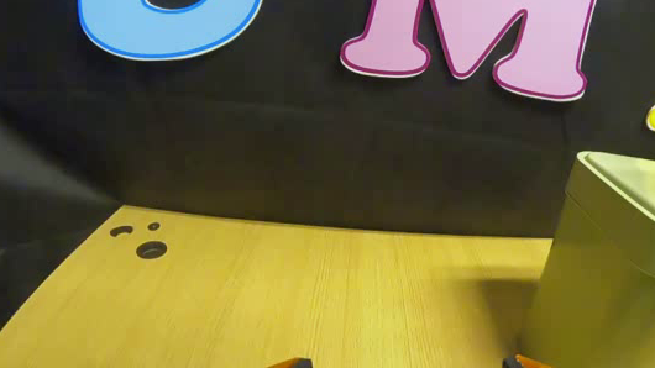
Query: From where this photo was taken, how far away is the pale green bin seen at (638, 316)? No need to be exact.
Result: Roughly 22 cm.
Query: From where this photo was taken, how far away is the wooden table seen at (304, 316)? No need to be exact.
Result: Roughly 48 cm.
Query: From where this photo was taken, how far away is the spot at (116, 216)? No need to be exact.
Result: Roughly 67 cm.
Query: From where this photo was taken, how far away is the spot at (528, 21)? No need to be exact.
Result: Roughly 43 cm.
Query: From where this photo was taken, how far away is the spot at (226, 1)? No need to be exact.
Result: Roughly 43 cm.
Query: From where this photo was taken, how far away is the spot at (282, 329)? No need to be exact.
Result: Roughly 45 cm.
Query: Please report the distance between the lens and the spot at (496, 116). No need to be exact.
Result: 51 cm.
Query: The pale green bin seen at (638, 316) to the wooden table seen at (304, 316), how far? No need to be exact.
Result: Somewhere around 38 cm.
